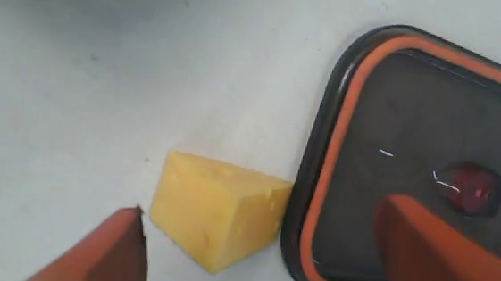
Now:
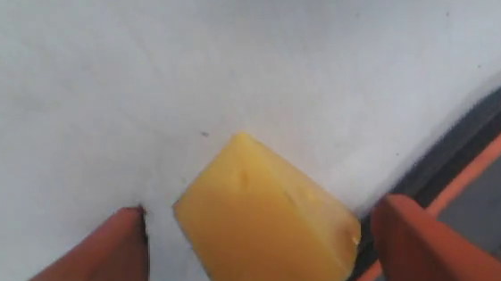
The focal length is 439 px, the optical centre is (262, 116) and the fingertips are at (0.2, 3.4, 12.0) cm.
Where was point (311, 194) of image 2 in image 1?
[226, 171]
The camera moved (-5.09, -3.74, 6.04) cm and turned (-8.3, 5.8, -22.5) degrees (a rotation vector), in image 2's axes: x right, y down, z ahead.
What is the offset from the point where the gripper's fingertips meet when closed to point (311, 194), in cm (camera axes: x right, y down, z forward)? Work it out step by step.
In image 1: (226, 171)
Lens distortion: small
Without the rotation = (226, 171) rotated by (8.3, -5.8, 22.5) degrees = (176, 82)
Parallax in x = 176 - 311 = -135 px
Pixels from centre = 176 - 262 = -86 px
Depth = (focal length * move right - pixels from centre * move ahead) / parallax = (439 * (-5.09) - (-86) * 6.04) / (-135) = (-2234.51 - (-519.44)) / (-135) = -1715.07 / (-135) = 12.7 cm
Right of the camera = (x - centre x) * depth / focal length = (311 - 262) * 12.7 / 439 = 1.4 cm
Down from the camera = (y - centre y) * depth / focal length = (194 - 116) * 12.7 / 439 = 2.3 cm
From the fingertips = (right, down, depth) - fingertips = (1.4, 2.3, 12.7) - (0.2, 3.4, 12.0) = (1.2, -1.1, 0.7) cm
If I closed now, would that point be between the fingertips? maybe
